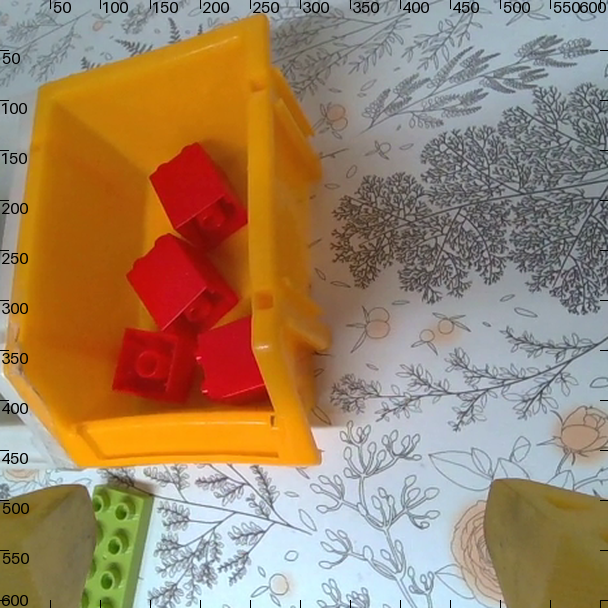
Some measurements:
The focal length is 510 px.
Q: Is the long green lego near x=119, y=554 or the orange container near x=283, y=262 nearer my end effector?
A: The orange container
